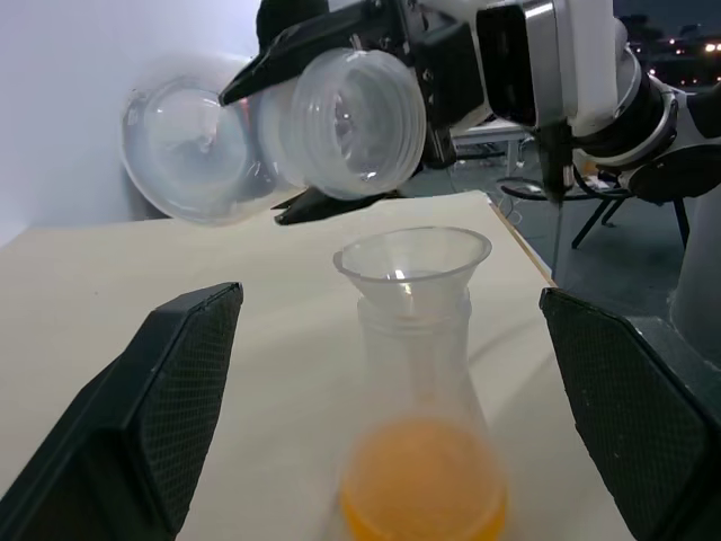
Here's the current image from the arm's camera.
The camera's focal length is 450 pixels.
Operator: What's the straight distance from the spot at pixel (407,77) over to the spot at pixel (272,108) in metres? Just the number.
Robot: 0.049
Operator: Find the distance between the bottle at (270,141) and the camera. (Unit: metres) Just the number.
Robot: 0.165
